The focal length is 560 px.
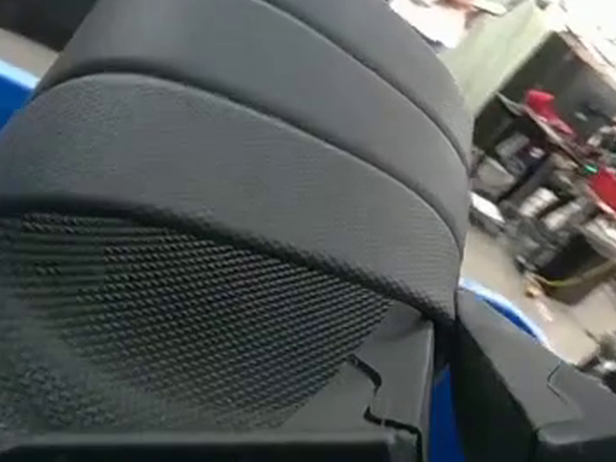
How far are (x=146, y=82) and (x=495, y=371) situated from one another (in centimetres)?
7.1

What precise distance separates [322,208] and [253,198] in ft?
0.039

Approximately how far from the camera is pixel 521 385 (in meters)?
0.066

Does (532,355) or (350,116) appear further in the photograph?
(350,116)

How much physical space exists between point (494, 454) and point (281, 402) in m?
0.053

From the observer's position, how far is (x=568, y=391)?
63mm

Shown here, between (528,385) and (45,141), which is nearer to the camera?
(528,385)

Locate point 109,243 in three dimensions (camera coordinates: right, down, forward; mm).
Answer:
(-35, 2, 106)

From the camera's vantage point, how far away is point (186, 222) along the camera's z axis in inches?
3.44

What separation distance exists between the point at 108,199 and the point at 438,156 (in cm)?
6.7

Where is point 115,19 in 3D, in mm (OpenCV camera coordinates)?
(-33, -37, 101)

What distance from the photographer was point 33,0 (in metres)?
2.419

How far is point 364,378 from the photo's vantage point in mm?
70

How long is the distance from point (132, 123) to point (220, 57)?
2.0 centimetres

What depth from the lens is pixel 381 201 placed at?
10.3 cm

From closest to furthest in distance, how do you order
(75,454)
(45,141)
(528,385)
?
(75,454) → (528,385) → (45,141)

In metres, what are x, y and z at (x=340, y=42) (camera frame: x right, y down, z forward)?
(0.007, -0.039, 0.114)

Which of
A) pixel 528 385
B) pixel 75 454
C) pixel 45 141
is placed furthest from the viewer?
pixel 45 141

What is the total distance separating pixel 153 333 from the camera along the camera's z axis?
0.109 meters

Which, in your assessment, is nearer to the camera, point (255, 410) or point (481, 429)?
point (481, 429)

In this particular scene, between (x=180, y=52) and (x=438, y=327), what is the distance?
0.208ft

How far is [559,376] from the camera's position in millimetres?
67

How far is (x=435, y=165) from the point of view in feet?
0.384
